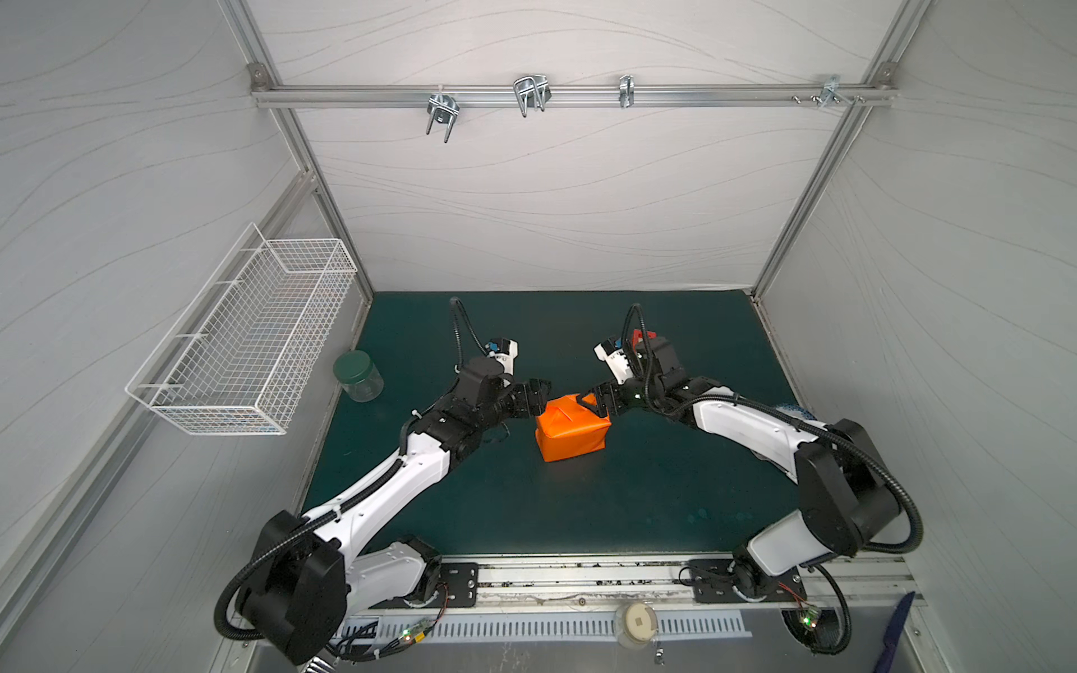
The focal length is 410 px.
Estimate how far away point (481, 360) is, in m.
0.654
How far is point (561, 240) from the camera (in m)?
1.140
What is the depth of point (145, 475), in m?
0.594
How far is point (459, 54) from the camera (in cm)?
79.4
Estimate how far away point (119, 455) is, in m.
0.513
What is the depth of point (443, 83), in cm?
81.3
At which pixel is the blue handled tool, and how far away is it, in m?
(895, 627), 0.712 m
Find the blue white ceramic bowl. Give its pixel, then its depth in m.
(792, 410), 0.939 m
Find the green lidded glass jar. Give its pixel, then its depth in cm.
(363, 381), 94.0 cm
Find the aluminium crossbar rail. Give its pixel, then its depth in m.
(857, 95), 0.816 m
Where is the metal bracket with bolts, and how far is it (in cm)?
(832, 92), 78.6 cm
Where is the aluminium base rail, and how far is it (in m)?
(609, 584), 0.765 m
